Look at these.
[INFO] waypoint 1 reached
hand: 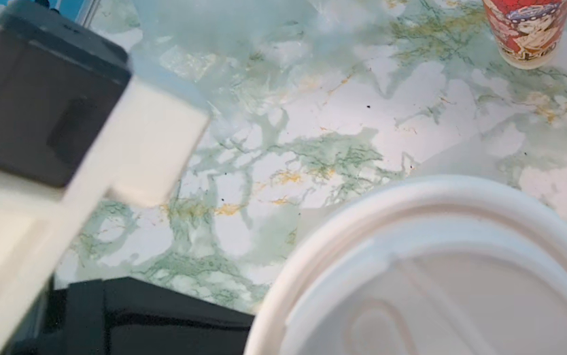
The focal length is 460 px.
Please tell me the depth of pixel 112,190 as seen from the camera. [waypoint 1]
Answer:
Roughly 13.3 cm.
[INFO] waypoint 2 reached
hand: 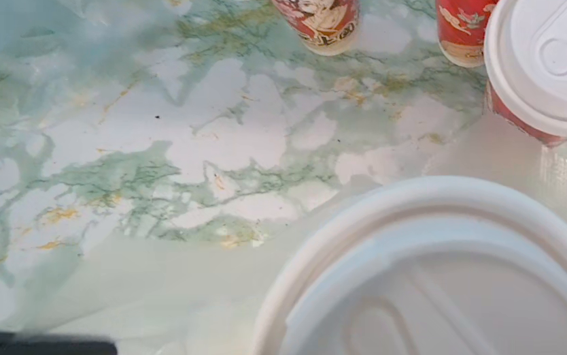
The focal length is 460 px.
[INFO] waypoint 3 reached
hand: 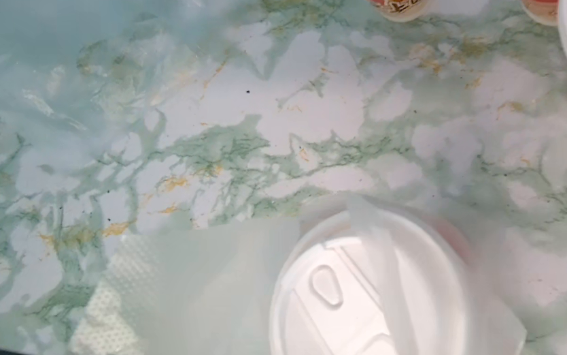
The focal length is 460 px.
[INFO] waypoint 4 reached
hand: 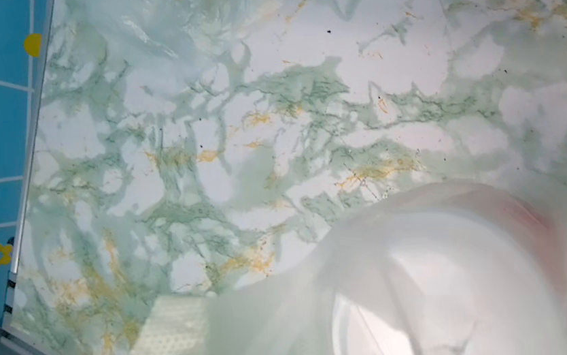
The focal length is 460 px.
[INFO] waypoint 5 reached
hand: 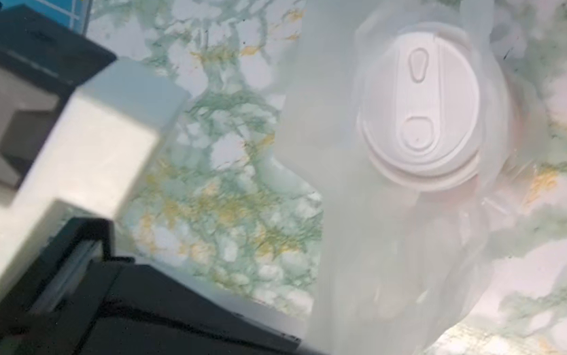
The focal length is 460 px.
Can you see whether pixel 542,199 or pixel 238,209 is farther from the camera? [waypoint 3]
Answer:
Pixel 238,209 lies farther out.
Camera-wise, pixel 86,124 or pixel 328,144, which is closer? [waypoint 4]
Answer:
Pixel 328,144, by the look of it.
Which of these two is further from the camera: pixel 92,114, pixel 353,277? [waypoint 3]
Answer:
I'd go with pixel 92,114.
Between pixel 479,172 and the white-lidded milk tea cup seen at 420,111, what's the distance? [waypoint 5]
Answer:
Roughly 4.6 cm in a straight line.
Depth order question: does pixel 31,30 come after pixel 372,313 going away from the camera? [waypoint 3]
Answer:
Yep.
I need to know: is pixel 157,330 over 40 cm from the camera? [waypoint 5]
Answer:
Nope.
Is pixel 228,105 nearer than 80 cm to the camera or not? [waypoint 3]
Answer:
Yep.
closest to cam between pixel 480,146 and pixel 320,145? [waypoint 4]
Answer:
Pixel 480,146 is closest.
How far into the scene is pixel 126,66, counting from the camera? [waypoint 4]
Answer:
Its depth is about 52.6 cm.
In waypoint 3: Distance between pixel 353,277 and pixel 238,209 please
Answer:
Roughly 23.6 cm in a straight line.
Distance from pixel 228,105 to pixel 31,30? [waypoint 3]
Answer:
~24.2 cm
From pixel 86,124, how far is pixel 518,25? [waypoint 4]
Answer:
I'd say 45.7 cm.
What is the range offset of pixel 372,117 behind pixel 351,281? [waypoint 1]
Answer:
Looks like 33.8 cm.
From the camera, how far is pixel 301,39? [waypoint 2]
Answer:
It's 40.4 cm away.
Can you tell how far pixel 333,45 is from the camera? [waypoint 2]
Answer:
Close to 39.8 cm.
